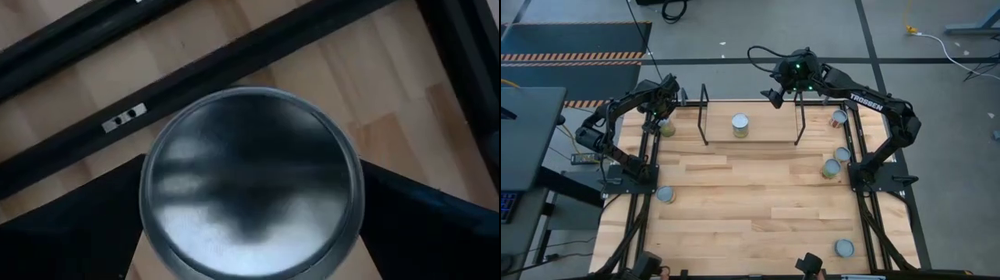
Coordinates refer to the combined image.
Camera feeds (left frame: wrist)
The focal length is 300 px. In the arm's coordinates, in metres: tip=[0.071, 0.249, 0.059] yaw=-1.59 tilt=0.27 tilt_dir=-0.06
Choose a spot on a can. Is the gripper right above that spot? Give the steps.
Can: at (249, 184)
Going straight down, the gripper lands at: (251, 169)
Error right in the picture ≈ -0.003 m
Error up in the picture ≈ 0.002 m
Picture right, in the arm's axes = (cos(yaw), sin(yaw)) = (cos(-1.59), sin(-1.59)) = (-0.019, -1.000)
Picture up, in the arm's axes = (-sin(yaw), cos(yaw)) = (1.000, -0.019)
Move = error right × picture right + error up × picture up = -0.003 × (-0.019, -1.000) + 0.002 × (1.000, -0.019) = (0.002, 0.003) m
Target = tip + move = (0.071, 0.249) + (0.002, 0.003) = (0.073, 0.252) m
Length of the move = √(0.002² + 0.003²) = 0.004 m
Lined up (within 0.02 m)? 0.004 < 0.02, so yes
